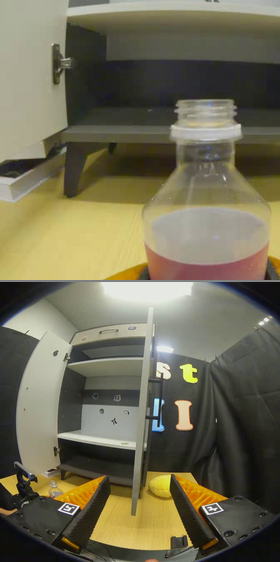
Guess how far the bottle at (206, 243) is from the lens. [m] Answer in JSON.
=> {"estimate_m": 0.094}
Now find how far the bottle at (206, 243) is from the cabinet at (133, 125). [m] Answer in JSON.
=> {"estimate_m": 0.316}
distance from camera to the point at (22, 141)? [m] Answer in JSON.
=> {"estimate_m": 0.303}
